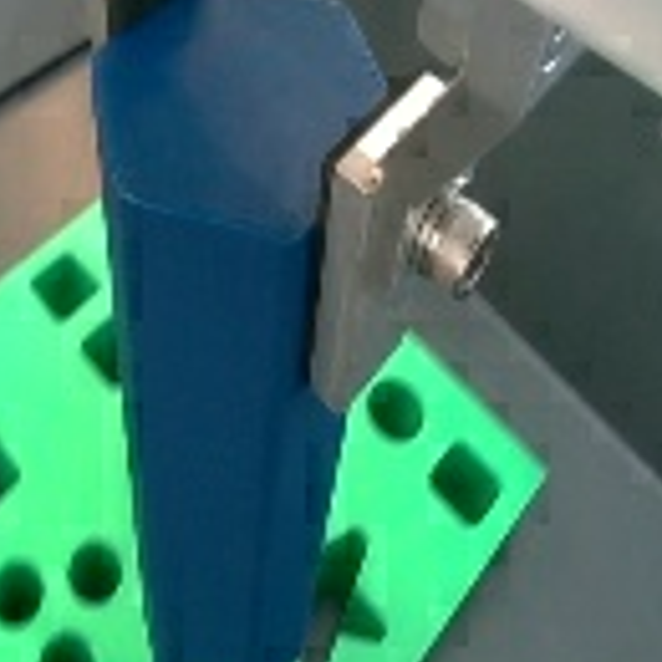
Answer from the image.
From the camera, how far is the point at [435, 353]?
18.1 inches
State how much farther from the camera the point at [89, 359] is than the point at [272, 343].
9.6 inches
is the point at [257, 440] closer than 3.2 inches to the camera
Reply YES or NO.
NO
